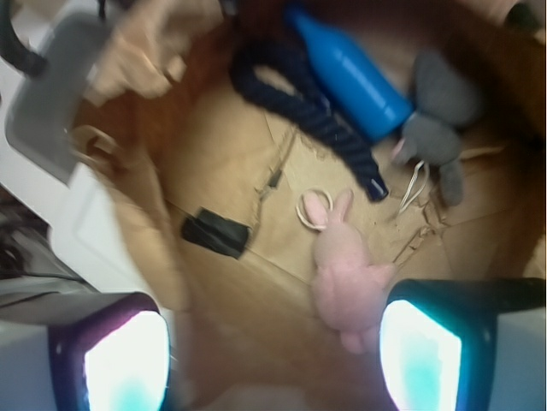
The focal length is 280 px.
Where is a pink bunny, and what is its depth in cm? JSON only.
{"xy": [348, 287], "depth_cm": 15.9}
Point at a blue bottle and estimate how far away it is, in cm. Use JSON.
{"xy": [343, 68], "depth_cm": 18.1}
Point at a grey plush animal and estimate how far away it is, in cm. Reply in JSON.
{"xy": [449, 102], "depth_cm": 16.4}
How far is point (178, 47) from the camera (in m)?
0.15
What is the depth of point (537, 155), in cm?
15.6
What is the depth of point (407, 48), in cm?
18.9
